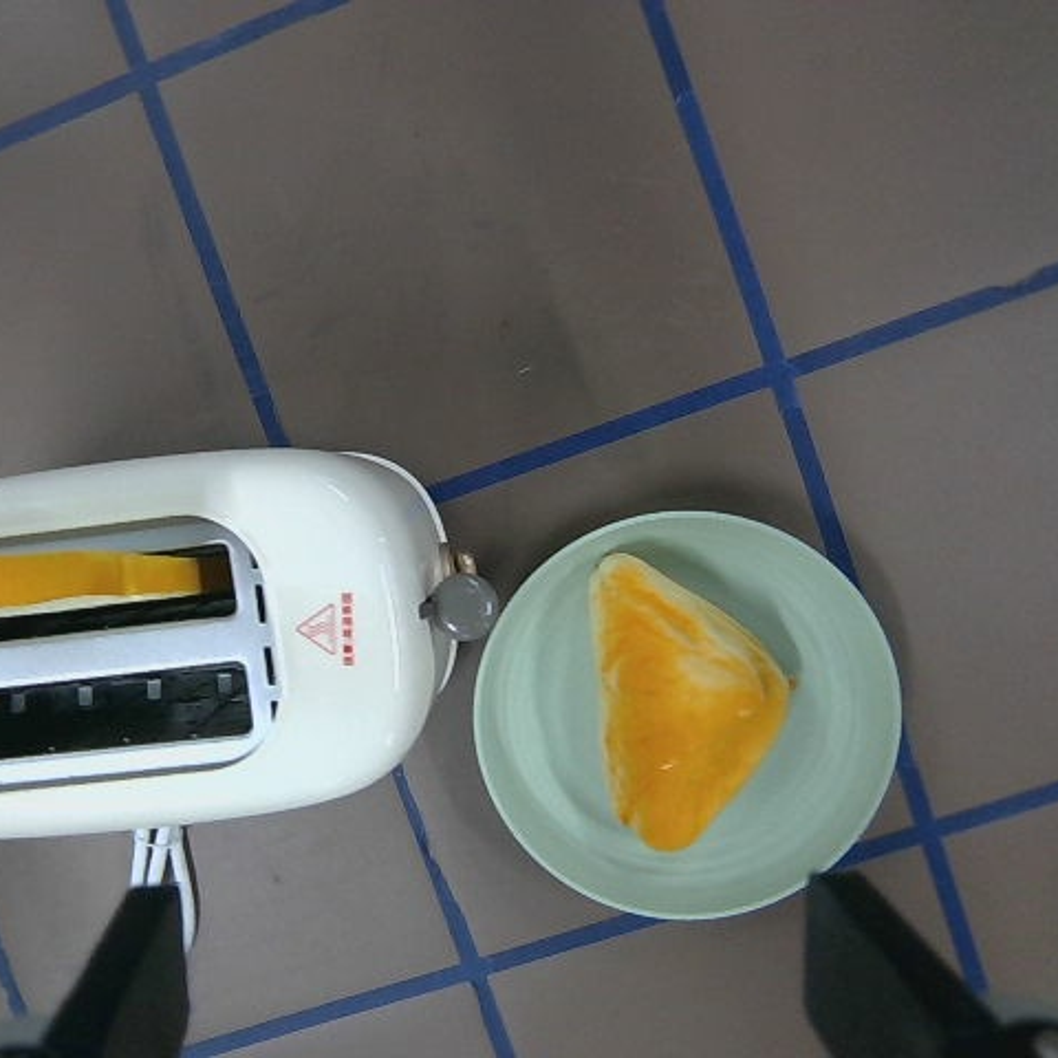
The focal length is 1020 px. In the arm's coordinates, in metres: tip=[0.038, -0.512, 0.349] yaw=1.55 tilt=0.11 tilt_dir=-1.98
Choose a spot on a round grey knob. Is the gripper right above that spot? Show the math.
Round grey knob: pixel (463, 607)
Where the gripper would land: (509, 614)
Gap right in the picture ≈ -0.015 m
Gap up in the picture ≈ 0.020 m
Picture right, in the arm's axes = (cos(yaw), sin(yaw)) = (cos(1.55), sin(1.55)) = (0.021, 1.000)
Picture up, in the arm's axes = (-sin(yaw), cos(yaw)) = (-1.000, 0.021)
Move = gap right × picture right + gap up × picture up = -0.015 × (0.021, 1.000) + 0.020 × (-1.000, 0.021) = (-0.020, -0.015) m
Target = tip + move = (0.038, -0.512) + (-0.020, -0.015) = (0.018, -0.527) m
Length of the move = √((-0.020)² + (-0.015)²) = 0.025 m
Lined up (within 0.02 m)? 0.025 ≥ 0.02, so no
